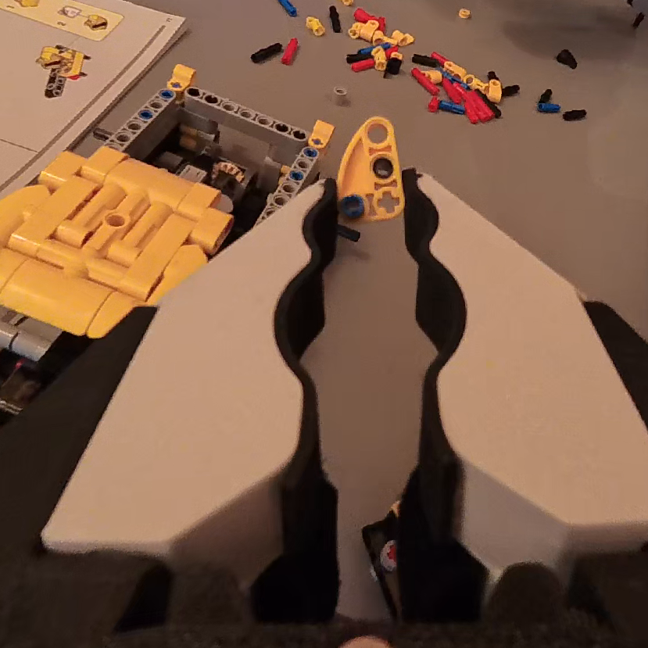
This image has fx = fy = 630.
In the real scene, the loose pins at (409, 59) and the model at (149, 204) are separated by 25.4 centimetres, point to point.
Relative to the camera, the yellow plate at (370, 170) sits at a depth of 13.6 centimetres.
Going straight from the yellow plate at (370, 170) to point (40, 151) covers 20.1 centimetres.
